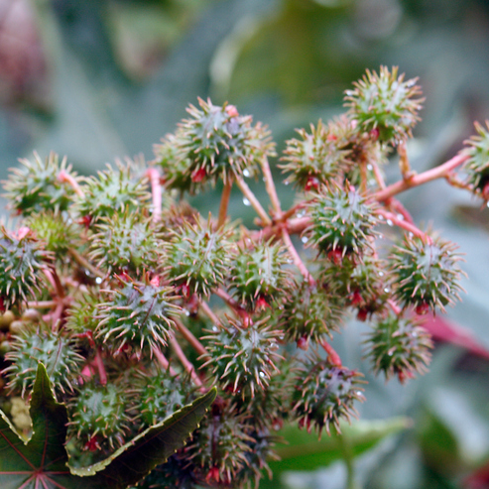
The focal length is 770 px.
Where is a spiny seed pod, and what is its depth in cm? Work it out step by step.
Pixel: (221, 143)
Endpoints: (176, 132), (274, 155)
Size in pixels = √((274 − 176)² + (155 − 132)²) = 101 px
Real size ≈ 2.7 cm
Depth = focal length × real size ÷ size in pixels = 770 × 2.7 ÷ 101 = 20.6 cm
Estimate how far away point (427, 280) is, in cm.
19.7
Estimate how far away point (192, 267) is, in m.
0.189
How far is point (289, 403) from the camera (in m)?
0.210
